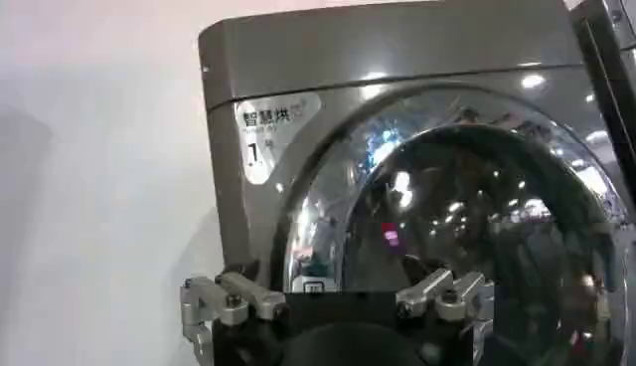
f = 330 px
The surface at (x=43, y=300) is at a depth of 92 cm.
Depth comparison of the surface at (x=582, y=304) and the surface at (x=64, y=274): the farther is the surface at (x=64, y=274).
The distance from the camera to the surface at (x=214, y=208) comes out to 102 cm.
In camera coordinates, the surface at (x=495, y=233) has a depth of 51 cm.
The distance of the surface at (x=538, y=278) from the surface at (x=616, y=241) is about 11 cm.
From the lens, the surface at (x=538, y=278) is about 50 cm away.
